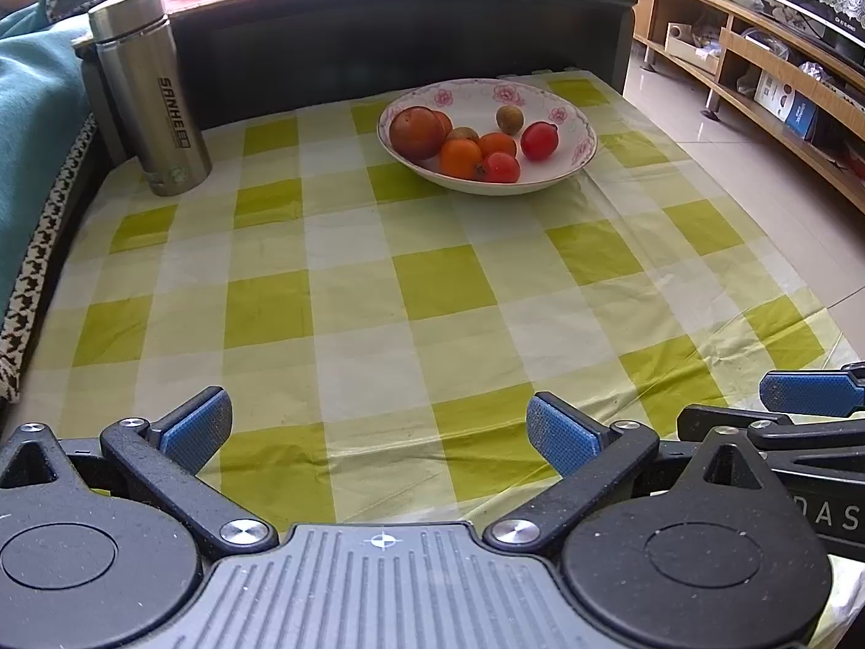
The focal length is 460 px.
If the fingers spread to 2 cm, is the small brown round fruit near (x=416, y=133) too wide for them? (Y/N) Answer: Y
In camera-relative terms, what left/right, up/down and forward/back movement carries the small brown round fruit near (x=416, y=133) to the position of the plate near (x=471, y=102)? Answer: right: 6.0 cm / up: 6.3 cm / forward: 8.3 cm
